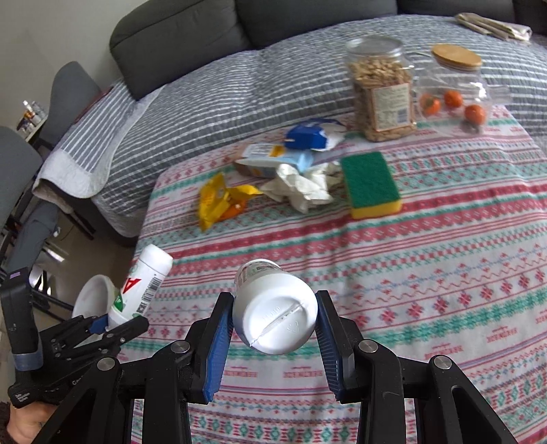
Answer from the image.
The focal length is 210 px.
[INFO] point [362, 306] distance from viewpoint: 223 millimeters
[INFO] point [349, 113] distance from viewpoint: 383 millimeters
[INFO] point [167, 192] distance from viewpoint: 440 millimeters
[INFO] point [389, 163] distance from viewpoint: 300 millimeters
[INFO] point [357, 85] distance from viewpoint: 276 millimeters
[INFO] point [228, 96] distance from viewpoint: 482 millimeters
